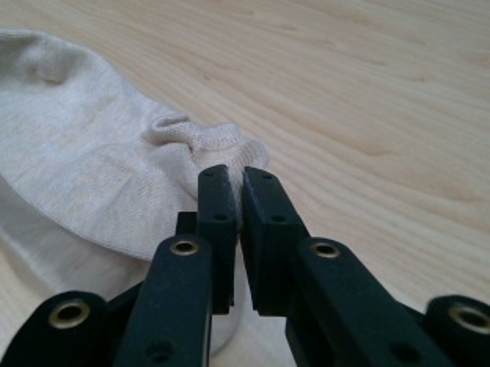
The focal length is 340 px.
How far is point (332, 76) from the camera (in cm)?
26.1
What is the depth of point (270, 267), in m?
0.08
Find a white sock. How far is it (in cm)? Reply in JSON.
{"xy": [95, 154], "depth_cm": 13.3}
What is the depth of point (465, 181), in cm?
19.3
